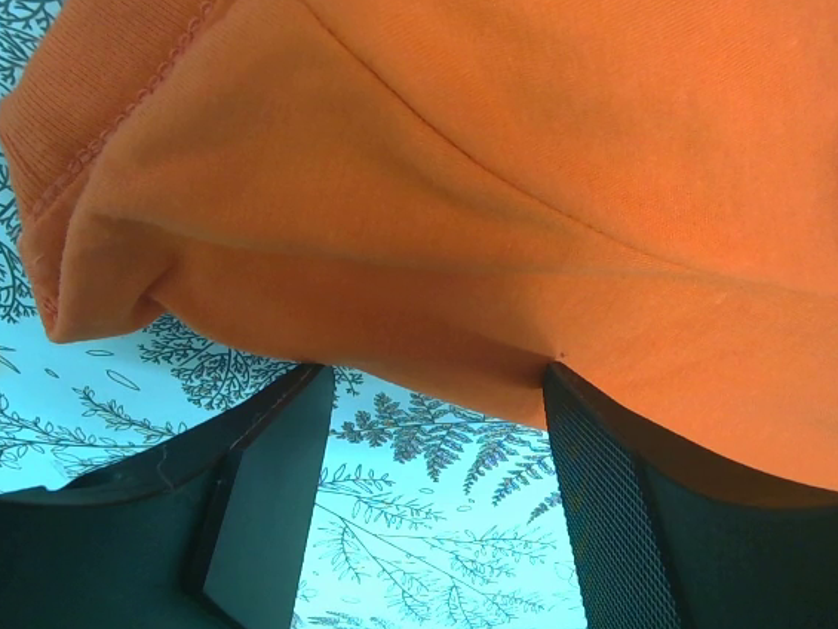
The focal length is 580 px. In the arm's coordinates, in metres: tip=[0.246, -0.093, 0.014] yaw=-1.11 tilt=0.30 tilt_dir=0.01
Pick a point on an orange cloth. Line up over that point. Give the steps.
Orange cloth: at (444, 168)
Going straight down, the gripper lands at: (432, 373)
Error right in the image ≈ 0.001 m
Error up in the image ≈ 0.060 m
Image right, in the arm's axes = (cos(yaw), sin(yaw)) = (cos(-1.11), sin(-1.11)) = (0.445, -0.896)
Image up, in the arm's axes = (-sin(yaw), cos(yaw)) = (0.896, 0.445)
Move = error right × image right + error up × image up = 0.001 × (0.445, -0.896) + 0.060 × (0.896, 0.445) = (0.054, 0.026) m
Target = tip + move = (0.246, -0.093) + (0.054, 0.026) = (0.300, -0.067) m
Length of the move = √(0.054² + 0.026²) = 0.060 m
Lined up before moving (within 0.02 m)? 0.060 ≥ 0.02, so no
